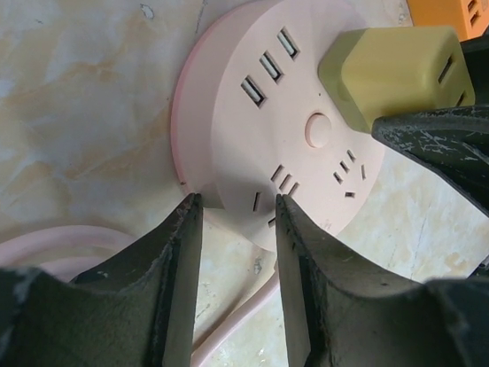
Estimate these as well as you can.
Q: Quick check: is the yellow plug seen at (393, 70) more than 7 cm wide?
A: No
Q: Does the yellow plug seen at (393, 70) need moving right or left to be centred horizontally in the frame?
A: Left
